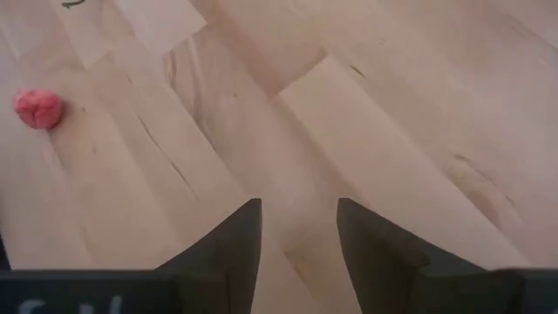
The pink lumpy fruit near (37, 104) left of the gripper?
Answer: Yes.
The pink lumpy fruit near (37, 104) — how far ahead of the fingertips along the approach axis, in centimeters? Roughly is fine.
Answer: 9 centimeters.
